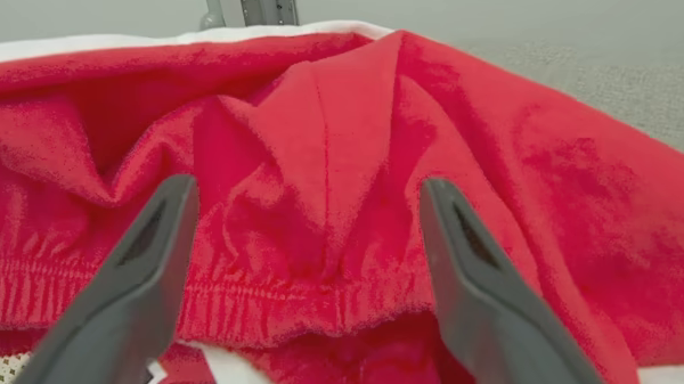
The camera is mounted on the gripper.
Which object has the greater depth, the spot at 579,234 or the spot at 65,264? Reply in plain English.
The spot at 579,234 lies farther out.
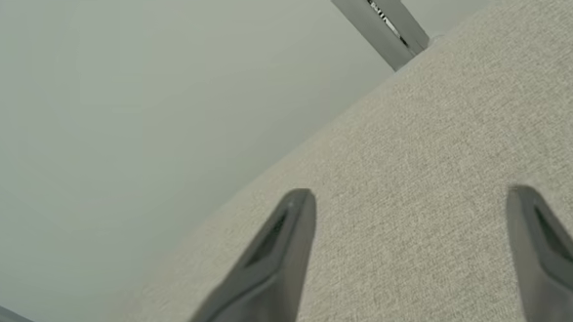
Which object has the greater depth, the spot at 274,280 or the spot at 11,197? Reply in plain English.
The spot at 11,197 lies farther out.
